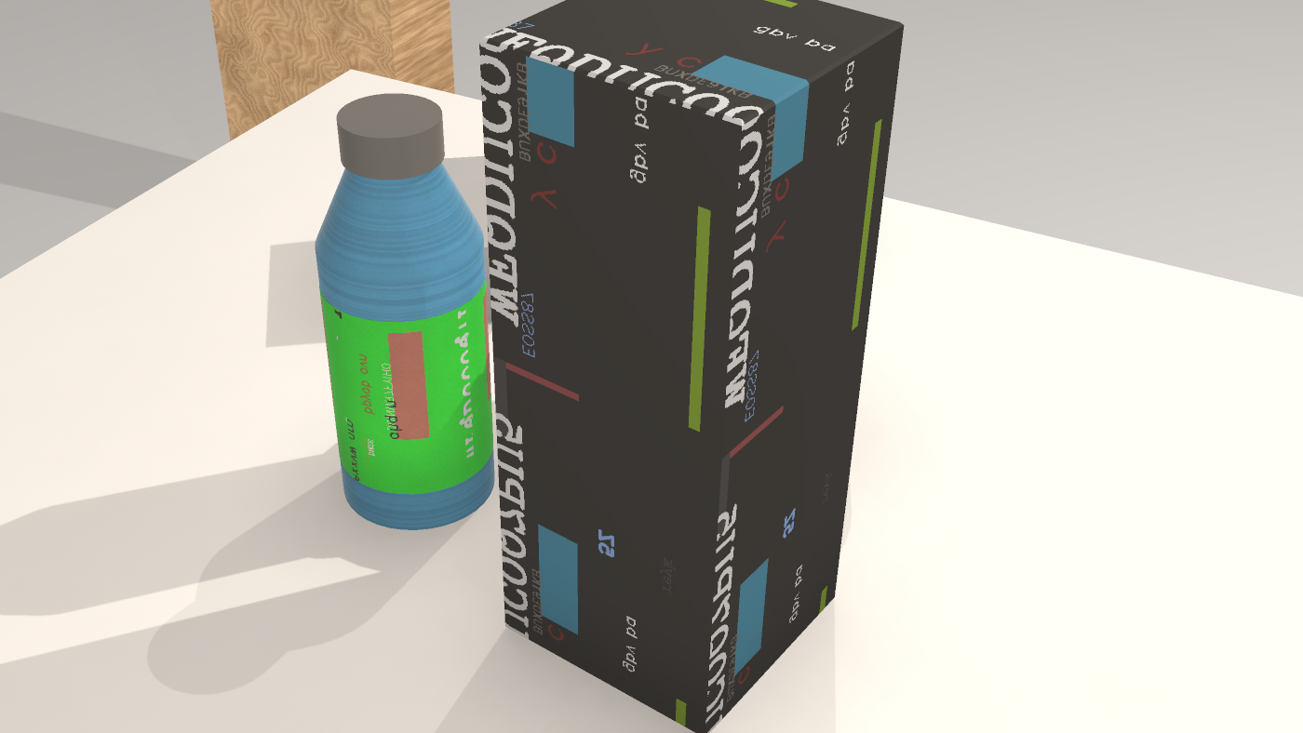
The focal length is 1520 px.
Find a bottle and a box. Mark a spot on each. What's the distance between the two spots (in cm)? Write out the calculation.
Bottle: pixel (406, 321), depth: about 44.7 cm
Box: pixel (680, 326), depth: about 35.4 cm
Offset in the image plane: about 7.9 cm
Depth offset = 44.7 - 35.4 = 9.3 cm
Total distance = sqrt(offset in the image plane^2 + depth offset^2) = sqrt(7.9^2 + 9.3^2) = 12.2 cm
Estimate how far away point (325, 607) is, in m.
0.461
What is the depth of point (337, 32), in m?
1.780
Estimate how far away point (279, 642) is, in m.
0.449
